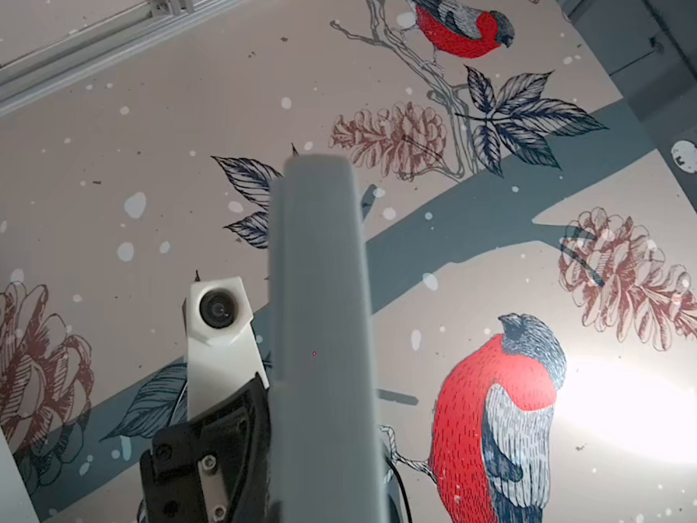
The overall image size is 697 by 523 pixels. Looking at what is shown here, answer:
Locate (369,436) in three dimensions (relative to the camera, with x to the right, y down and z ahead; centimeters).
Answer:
(0.2, 1.9, 6.3)

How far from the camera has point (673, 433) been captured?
0.75 meters

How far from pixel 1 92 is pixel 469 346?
2.381ft

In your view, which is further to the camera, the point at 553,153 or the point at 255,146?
the point at 553,153

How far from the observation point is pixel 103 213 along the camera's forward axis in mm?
681

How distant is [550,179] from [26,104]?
75.8 centimetres

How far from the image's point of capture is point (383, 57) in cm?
76.5

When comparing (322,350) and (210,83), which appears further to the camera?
(210,83)

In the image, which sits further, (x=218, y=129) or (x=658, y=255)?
(x=658, y=255)

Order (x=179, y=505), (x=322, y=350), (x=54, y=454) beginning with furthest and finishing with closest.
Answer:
1. (x=54, y=454)
2. (x=179, y=505)
3. (x=322, y=350)

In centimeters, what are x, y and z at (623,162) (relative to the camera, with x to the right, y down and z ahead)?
(40.3, -13.9, 77.4)

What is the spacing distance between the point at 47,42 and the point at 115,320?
14.72 inches

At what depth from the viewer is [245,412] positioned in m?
0.22

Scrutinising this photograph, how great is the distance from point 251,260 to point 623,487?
1.902 ft

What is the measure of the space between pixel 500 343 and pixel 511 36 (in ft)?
1.44

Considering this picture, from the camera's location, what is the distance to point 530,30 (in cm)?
79.6

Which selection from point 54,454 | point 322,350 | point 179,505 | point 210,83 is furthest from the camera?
point 210,83

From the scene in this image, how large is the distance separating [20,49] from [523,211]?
728 mm

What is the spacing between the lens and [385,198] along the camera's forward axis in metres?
0.73

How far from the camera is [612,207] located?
2.504ft

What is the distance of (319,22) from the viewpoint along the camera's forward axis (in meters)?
0.77

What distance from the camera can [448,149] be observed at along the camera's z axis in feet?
2.46

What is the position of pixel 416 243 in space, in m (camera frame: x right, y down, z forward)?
(0.092, -0.025, 0.722)
